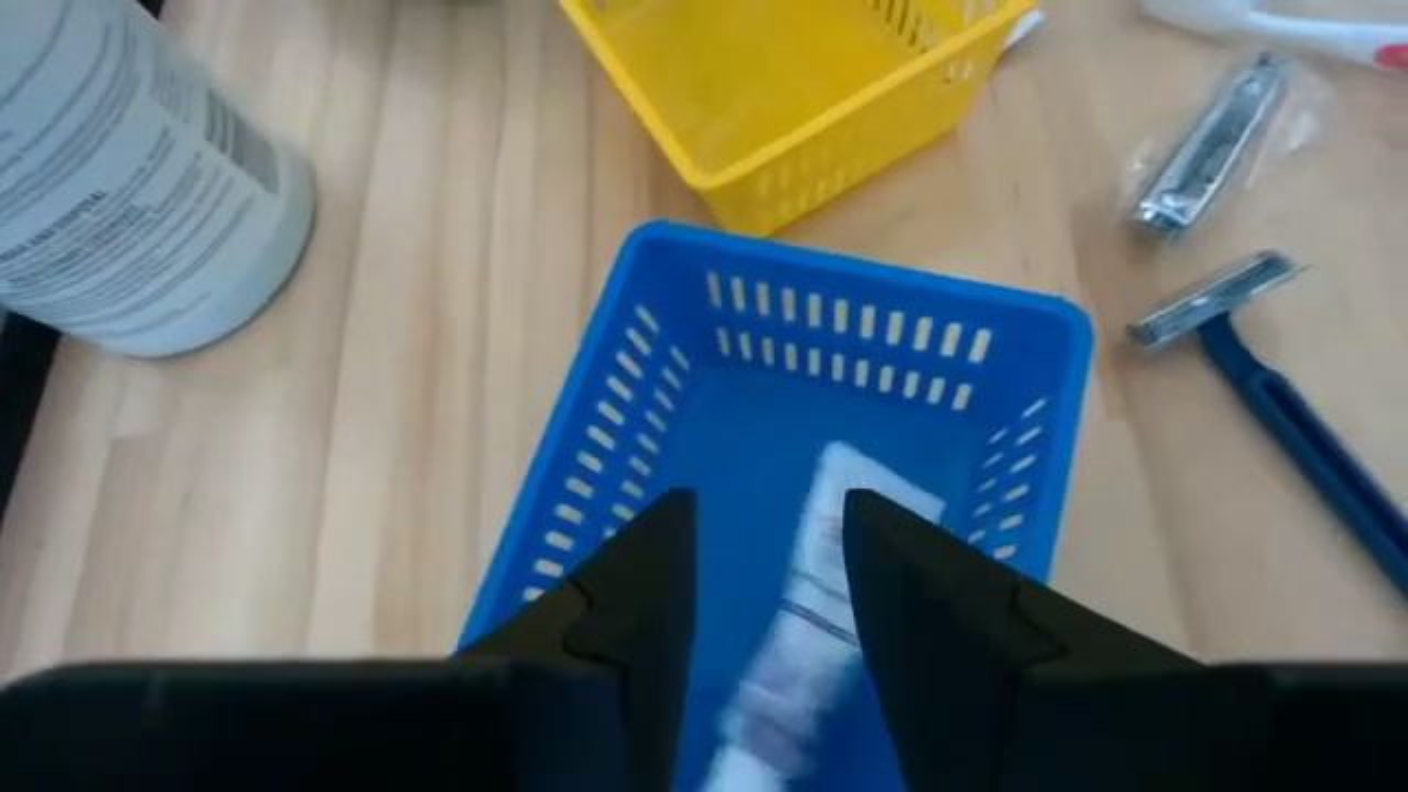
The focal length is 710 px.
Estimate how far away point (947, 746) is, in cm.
7.2
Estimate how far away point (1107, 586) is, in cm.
18.8
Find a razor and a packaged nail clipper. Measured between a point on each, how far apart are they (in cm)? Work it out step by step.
Razor: at (1296, 425), depth ~ 19.0 cm
Packaged nail clipper: at (1208, 150), depth ~ 21.9 cm
Difference in the image plane ~ 8.5 cm
Depth difference = 21.9 - 19.0 = 2.9 cm
Total distance = sqrt(difference in the image plane**2 + depth difference**2) = sqrt(8.5**2 + 2.9**2) = 9.0 cm
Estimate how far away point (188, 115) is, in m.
0.23
